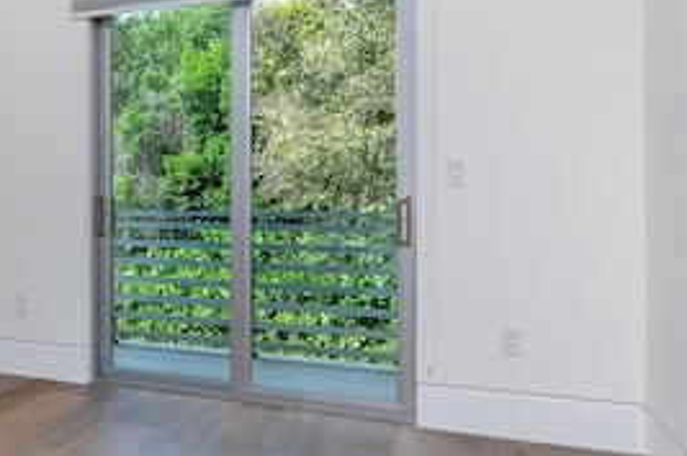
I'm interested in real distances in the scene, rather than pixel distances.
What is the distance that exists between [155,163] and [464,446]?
194cm

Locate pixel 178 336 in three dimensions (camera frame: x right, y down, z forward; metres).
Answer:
(-0.88, 0.57, 3.30)

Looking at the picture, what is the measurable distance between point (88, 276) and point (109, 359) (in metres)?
0.47

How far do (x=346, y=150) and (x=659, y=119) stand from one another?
118cm

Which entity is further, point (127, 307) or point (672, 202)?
point (127, 307)

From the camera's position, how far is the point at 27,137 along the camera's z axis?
3.22m

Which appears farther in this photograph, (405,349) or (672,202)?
(405,349)

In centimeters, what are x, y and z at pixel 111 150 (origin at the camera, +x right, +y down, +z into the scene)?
(-127, -42, 329)

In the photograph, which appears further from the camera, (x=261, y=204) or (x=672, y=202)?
(x=261, y=204)

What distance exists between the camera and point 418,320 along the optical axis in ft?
9.90

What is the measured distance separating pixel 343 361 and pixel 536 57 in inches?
62.2

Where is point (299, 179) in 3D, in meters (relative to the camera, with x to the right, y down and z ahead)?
(-0.24, -0.24, 3.11)

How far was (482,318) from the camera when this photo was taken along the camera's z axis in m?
2.98

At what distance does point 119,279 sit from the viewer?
3.32 m

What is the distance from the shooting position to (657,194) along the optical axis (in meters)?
2.71

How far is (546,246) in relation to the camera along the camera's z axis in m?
2.93

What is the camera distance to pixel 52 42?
124 inches

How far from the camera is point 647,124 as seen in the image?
2.82 m

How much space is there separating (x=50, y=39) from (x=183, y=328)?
68.0 inches

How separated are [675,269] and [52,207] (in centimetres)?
275

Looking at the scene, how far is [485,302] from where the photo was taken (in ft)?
9.78
